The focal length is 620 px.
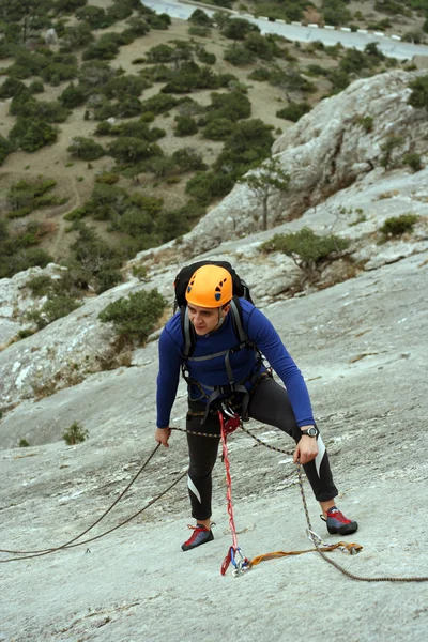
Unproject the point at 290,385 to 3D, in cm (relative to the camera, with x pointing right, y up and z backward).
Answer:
(50, -42, -405)

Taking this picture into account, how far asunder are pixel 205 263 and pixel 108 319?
1616cm

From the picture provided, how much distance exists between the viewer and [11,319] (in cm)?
2773

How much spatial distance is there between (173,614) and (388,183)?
2841cm

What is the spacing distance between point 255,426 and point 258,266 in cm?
1490

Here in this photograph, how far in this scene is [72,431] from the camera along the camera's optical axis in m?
11.3

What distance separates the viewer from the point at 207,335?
4164 millimetres

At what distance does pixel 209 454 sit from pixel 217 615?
149 cm

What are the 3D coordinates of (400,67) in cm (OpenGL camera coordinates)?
(1453, 1969, -4812)

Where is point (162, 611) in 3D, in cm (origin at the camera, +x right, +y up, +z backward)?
(-29, -165, -351)

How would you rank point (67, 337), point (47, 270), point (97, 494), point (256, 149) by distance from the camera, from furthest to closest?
point (256, 149) → point (47, 270) → point (67, 337) → point (97, 494)

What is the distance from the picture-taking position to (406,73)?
4016cm

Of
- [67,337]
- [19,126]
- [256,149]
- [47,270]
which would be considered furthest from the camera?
[19,126]

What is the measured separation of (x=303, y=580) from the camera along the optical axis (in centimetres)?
346

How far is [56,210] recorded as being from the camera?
58.6m

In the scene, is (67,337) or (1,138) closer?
(67,337)

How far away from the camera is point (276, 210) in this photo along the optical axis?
34.5 metres

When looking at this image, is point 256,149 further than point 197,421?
Yes

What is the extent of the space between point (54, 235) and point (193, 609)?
2109 inches

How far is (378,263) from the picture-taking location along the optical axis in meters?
19.8

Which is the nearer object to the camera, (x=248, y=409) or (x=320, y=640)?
(x=320, y=640)

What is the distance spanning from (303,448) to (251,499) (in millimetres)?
2125

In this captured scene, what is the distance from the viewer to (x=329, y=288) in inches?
727
